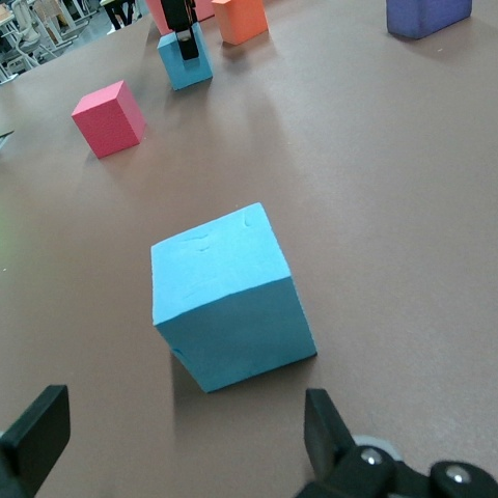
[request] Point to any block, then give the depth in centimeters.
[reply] (233,313), 18 cm
